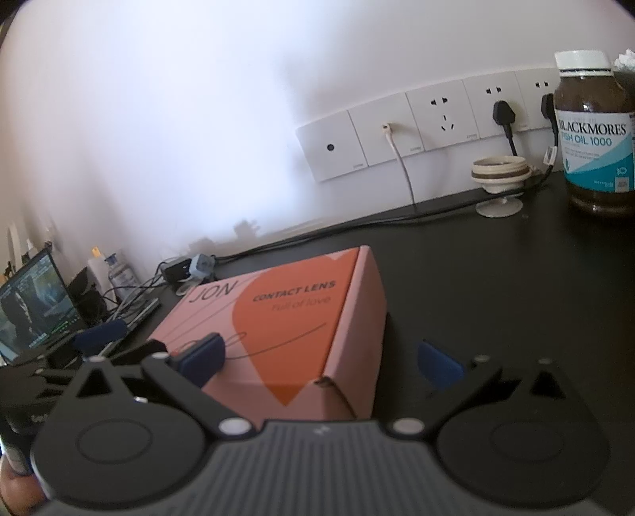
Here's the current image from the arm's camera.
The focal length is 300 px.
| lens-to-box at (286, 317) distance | 14.6 centimeters |
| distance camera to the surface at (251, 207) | 49.3 centimeters |
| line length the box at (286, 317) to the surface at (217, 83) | 43.7 centimeters |
